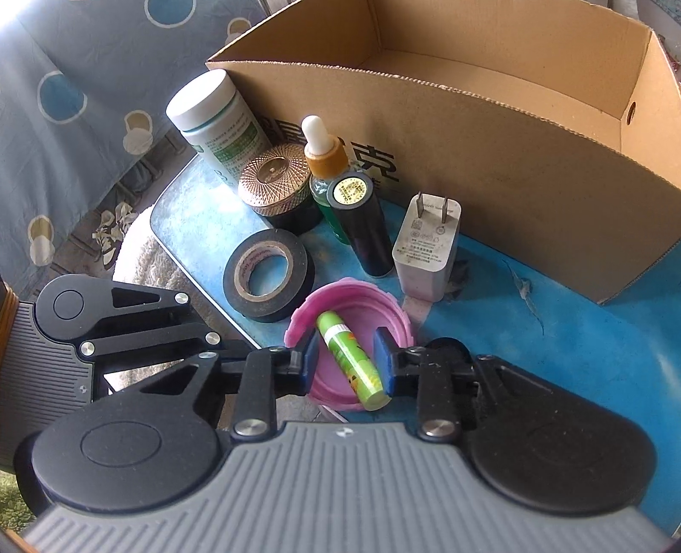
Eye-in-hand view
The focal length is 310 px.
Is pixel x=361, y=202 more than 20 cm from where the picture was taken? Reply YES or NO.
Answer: NO
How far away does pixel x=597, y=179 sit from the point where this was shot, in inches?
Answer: 3.7 in
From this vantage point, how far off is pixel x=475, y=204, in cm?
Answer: 16.9 cm
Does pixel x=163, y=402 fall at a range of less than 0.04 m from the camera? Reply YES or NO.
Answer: NO
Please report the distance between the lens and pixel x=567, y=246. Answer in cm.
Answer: 14.0 cm
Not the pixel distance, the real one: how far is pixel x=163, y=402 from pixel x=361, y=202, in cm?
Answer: 11.4 cm
